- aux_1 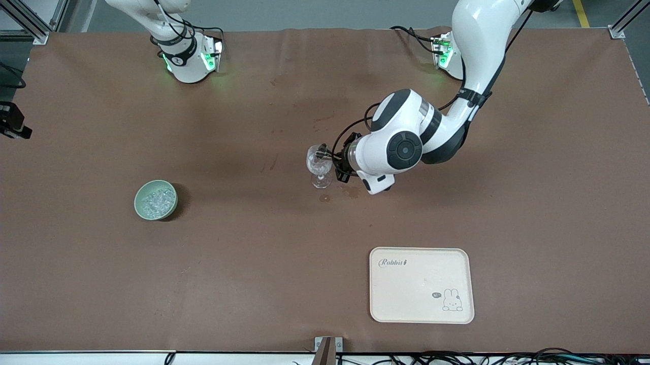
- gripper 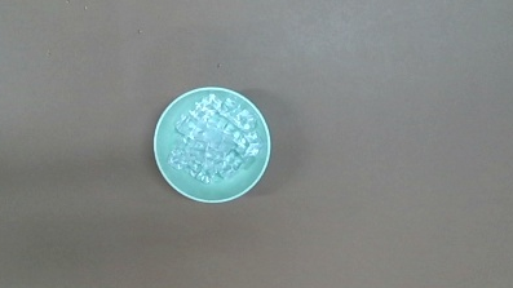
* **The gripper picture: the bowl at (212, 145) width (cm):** 13.7
